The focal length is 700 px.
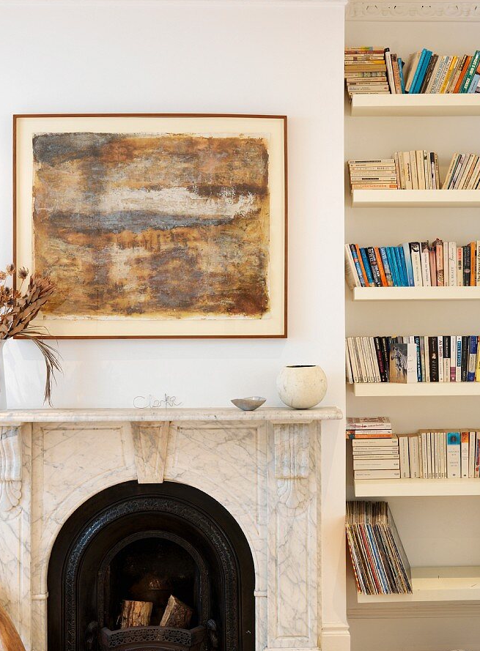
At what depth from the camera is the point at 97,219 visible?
9.13 ft

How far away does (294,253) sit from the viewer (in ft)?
9.24

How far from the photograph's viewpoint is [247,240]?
110 inches

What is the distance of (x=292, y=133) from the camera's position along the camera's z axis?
2.81 meters

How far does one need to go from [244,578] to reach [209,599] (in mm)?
174

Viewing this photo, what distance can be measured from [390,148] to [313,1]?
0.72m

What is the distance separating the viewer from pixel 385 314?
3138mm

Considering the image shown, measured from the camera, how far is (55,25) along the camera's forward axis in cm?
280

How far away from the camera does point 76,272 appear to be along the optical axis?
109 inches

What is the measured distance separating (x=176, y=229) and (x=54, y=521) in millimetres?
1246

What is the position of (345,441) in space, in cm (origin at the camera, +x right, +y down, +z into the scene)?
(44, 48, 288)

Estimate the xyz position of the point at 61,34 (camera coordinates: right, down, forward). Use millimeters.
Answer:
(-720, -1172, 2806)

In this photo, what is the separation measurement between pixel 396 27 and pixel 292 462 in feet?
6.55

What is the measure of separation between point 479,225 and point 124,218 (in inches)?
62.6

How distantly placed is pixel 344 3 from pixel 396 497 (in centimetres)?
213

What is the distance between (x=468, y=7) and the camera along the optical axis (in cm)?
309

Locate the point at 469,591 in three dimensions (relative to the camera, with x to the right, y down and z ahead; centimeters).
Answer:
(94, 109, 285)

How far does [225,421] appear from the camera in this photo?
2.73 metres
